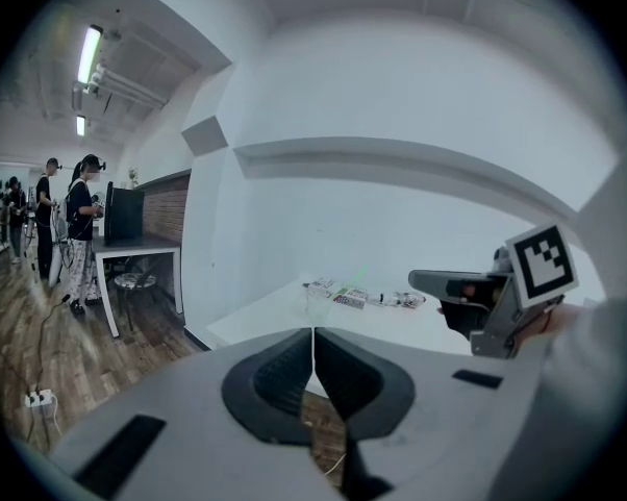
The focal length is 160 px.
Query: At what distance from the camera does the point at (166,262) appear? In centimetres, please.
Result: 141.0 centimetres
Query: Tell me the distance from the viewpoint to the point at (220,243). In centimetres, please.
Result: 88.2 centimetres
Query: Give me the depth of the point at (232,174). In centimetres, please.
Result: 86.0 centimetres
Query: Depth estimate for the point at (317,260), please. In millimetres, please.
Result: 854 millimetres
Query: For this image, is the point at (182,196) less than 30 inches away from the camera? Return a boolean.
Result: False
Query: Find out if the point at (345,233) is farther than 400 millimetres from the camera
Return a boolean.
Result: True
